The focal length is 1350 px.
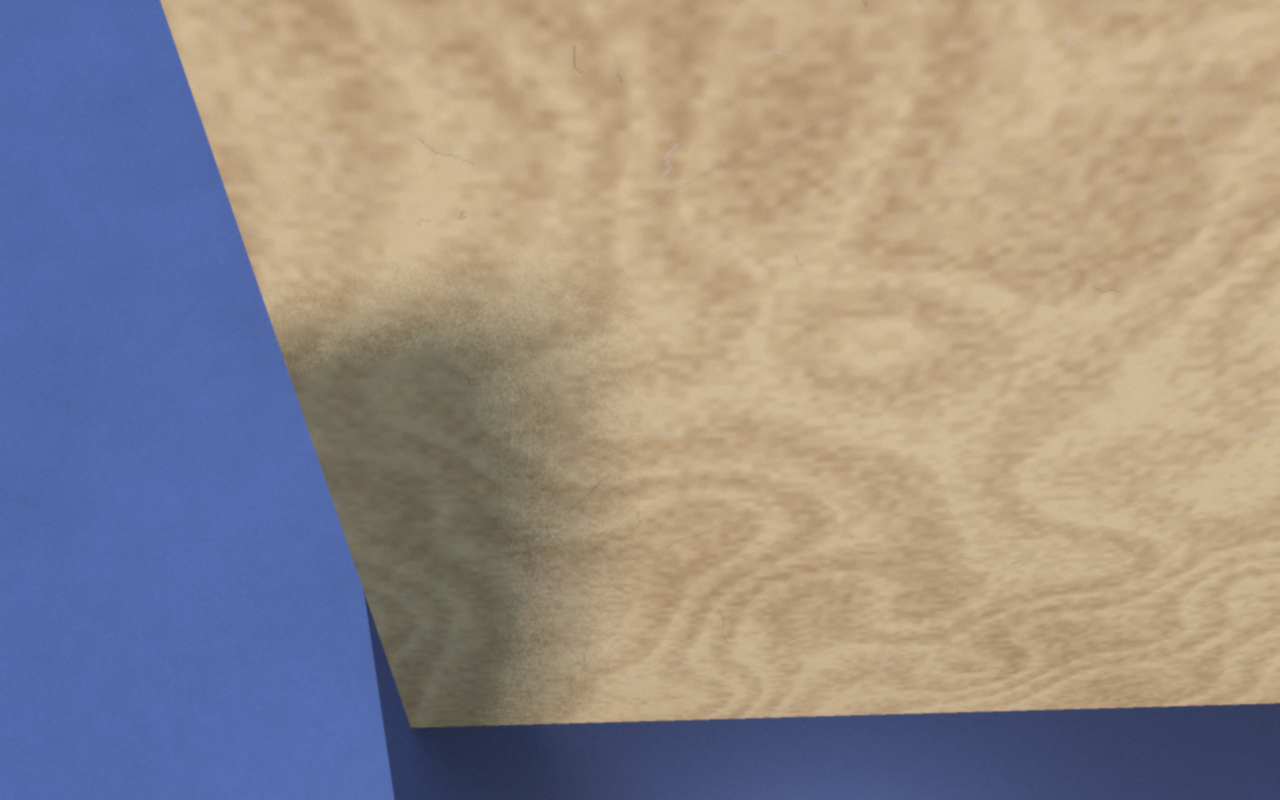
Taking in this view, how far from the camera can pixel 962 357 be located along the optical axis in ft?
0.443

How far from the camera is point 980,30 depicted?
0.099 meters

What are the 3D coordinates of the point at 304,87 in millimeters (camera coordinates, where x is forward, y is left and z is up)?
(101, 25, 23)

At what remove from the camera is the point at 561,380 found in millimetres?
136

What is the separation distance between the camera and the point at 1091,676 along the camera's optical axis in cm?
21.4

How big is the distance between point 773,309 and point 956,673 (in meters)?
0.104

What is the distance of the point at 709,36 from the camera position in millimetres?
98

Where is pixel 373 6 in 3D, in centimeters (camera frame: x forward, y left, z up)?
(9.5, 1.9, 2.8)

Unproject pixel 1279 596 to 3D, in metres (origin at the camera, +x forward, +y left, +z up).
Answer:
(0.189, -0.090, -0.028)

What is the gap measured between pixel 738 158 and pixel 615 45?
0.052ft

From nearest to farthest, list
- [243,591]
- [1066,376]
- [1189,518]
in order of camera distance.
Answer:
[1066,376]
[1189,518]
[243,591]

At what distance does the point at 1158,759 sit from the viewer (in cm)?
22.2

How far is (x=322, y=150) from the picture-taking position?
107mm

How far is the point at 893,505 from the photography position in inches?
6.36

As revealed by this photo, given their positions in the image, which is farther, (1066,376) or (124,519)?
(124,519)

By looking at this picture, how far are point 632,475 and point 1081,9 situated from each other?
7.4 centimetres

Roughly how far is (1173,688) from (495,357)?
143mm

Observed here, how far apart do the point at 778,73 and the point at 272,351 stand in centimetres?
17.9

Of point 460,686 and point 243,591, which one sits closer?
point 460,686

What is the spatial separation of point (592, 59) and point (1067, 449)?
0.079m

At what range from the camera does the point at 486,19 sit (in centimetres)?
9.6

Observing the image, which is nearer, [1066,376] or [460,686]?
[1066,376]

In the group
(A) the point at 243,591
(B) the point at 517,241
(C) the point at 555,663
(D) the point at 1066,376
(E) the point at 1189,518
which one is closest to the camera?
(B) the point at 517,241
